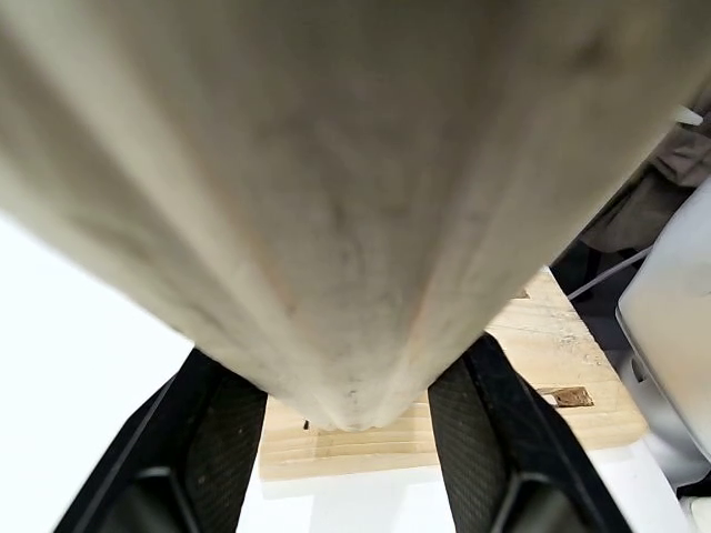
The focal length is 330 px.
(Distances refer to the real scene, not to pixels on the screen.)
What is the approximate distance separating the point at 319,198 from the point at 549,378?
186mm

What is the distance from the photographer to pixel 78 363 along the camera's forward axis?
0.20 metres

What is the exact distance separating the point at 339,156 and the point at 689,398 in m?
0.30

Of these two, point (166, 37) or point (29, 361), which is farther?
point (29, 361)

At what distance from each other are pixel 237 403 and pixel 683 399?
292 mm

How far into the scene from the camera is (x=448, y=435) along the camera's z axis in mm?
72

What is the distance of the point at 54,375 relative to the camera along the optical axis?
0.19 metres

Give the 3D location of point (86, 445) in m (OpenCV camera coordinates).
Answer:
(-0.142, 0.082, 0.177)

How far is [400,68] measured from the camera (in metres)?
0.03

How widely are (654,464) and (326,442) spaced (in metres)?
0.26

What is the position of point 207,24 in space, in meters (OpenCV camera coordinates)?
(-0.011, -0.020, 0.026)

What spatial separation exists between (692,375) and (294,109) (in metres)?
0.30

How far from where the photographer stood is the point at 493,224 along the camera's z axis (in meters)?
0.04

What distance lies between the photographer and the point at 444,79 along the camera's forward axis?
0.03 m

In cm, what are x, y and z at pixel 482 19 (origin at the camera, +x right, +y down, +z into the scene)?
(1.0, -2.1, 2.6)

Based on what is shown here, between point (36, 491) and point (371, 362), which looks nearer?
point (371, 362)

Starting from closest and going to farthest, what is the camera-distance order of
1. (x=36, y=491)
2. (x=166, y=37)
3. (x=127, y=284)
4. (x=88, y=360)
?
(x=166, y=37)
(x=127, y=284)
(x=36, y=491)
(x=88, y=360)

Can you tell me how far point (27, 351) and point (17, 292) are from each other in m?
0.05

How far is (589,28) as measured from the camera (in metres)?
0.03

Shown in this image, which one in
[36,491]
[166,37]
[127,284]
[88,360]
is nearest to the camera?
[166,37]

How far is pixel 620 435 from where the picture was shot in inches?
6.86

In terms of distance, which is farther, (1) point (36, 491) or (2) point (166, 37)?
(1) point (36, 491)

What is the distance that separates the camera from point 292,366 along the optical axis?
0.06 metres
